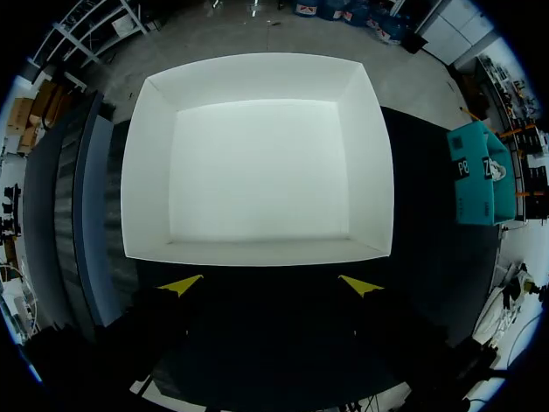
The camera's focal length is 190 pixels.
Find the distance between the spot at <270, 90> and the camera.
31.8 cm
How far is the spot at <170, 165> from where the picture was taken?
34.4 cm
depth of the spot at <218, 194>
34.5 cm
